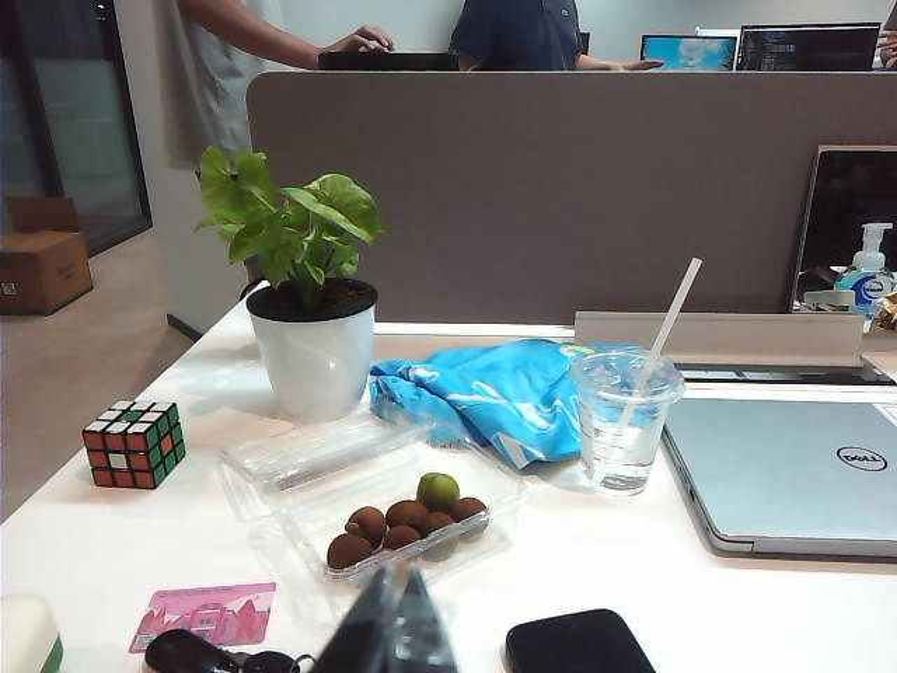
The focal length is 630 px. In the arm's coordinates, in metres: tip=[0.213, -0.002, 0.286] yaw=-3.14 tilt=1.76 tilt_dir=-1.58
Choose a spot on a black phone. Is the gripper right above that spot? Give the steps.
Black phone: at (593, 641)
Where the gripper would land: below the image
Error right in the image ≈ 0.089 m
Error up in the image ≈ 0.247 m
Image right, in the arm's axes = (cos(yaw), sin(yaw)) = (cos(-3.14), sin(-3.14)) = (-1.000, -0.002)
Image up, in the arm's axes = (-sin(yaw), cos(yaw)) = (0.002, -1.000)
Move = error right · image right + error up · image up = 0.089 · (-1.000, -0.002) + 0.247 · (0.002, -1.000) = (-0.089, -0.247) m
Goal = tip + move = (0.213, -0.002) + (-0.089, -0.247) = (0.124, -0.249) m
Distance to move = √((-0.089)² + (-0.247)²) = 0.263 m
Lined up (within 0.02 m)? 0.263 ≥ 0.02, so no
